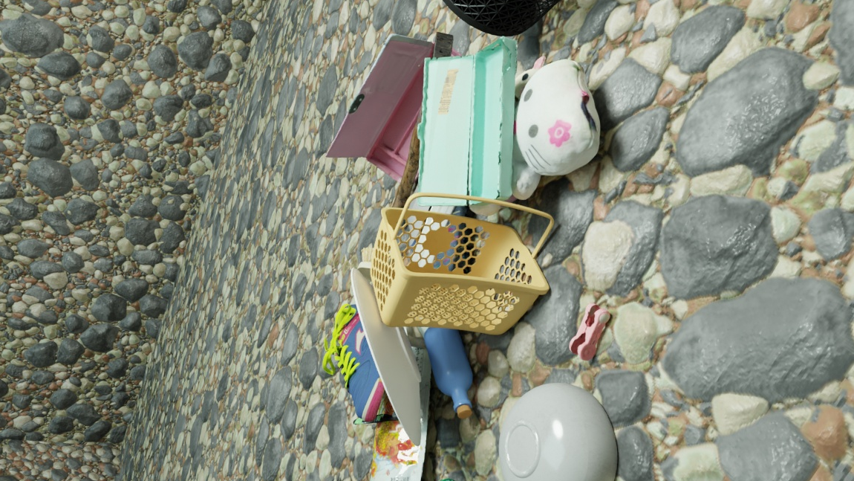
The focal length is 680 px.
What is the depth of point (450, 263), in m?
0.72
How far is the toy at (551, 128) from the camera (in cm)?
79.6
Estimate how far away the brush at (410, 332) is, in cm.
103.5
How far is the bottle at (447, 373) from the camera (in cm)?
86.7
